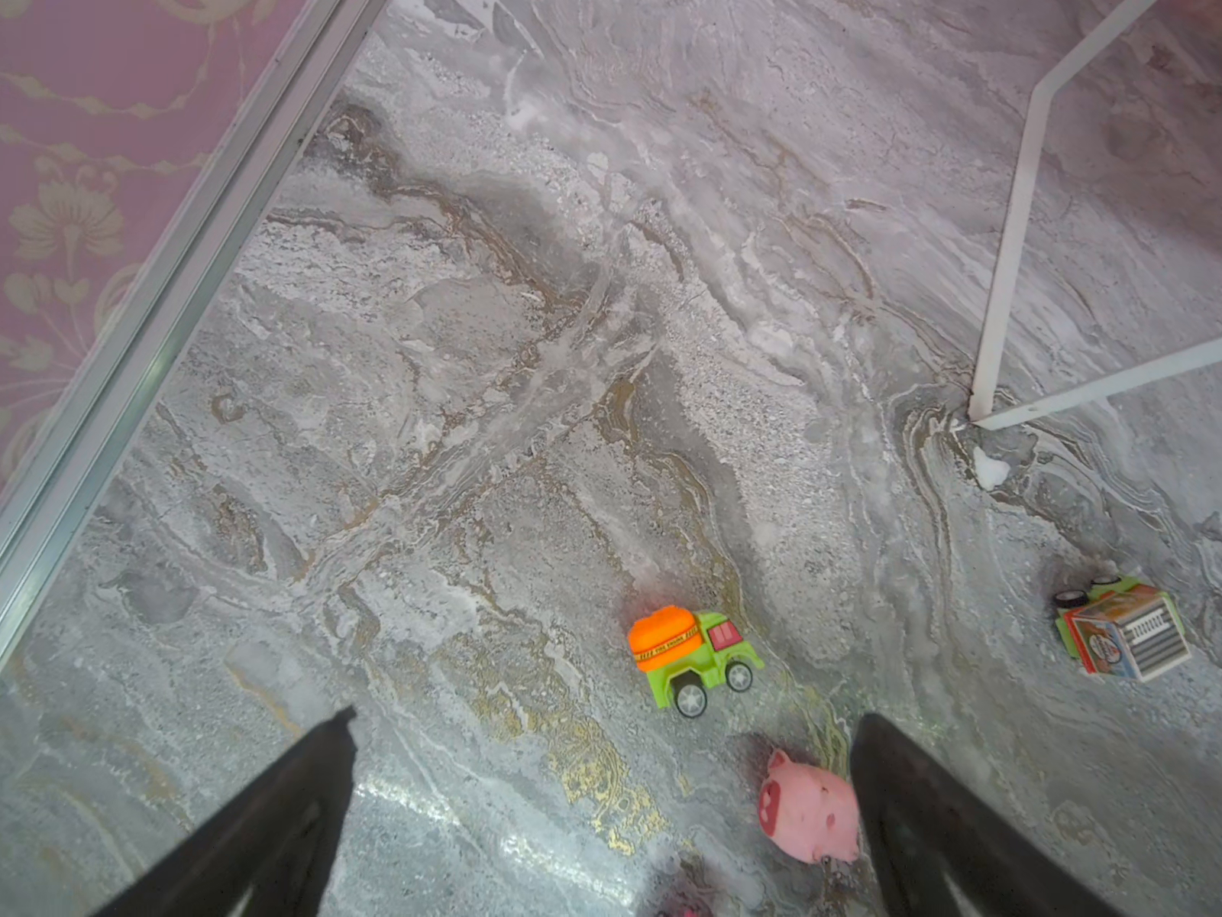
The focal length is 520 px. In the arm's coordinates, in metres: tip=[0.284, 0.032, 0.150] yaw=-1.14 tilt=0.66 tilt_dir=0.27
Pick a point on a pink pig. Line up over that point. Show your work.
Pink pig: at (809, 804)
Where the gripper would land: (563, 629)
Gap right in the picture ≈ 0.096 m
Gap up in the picture ≈ -0.059 m
Picture right, in the arm's axes = (cos(yaw), sin(yaw)) = (cos(-1.14), sin(-1.14)) = (0.418, -0.909)
Picture up, in the arm's axes = (-sin(yaw), cos(yaw)) = (0.909, 0.418)
Move = gap right · picture right + gap up · picture up = 0.096 · (0.418, -0.909) + (-0.059) · (0.909, 0.418) = (-0.014, -0.112) m
Target = tip + move = (0.284, 0.032) + (-0.014, -0.112) = (0.270, -0.080) m
Distance to move = √((-0.014)² + (-0.112)²) = 0.113 m
Lined up already (within 0.02 m)? 0.113 ≥ 0.02, so no
